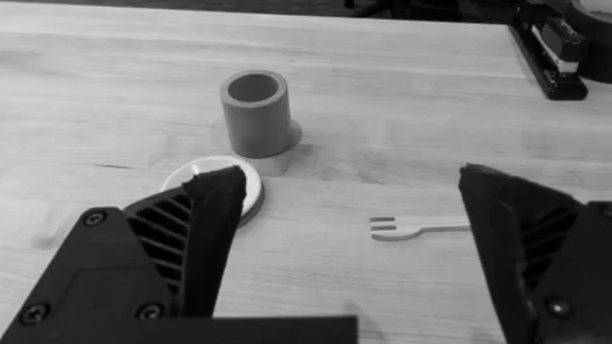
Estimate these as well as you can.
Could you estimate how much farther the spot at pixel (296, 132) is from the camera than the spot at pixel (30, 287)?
10.5 centimeters
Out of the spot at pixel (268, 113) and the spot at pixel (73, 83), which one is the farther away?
The spot at pixel (73, 83)
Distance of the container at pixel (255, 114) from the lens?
39.8 centimeters
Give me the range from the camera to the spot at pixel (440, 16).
141.5 centimeters
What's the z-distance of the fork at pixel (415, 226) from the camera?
35.7 centimeters
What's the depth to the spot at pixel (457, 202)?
37.8 centimeters
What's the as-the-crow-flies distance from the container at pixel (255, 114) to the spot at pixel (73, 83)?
26.1 centimeters
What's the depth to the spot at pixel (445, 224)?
35.7 centimeters
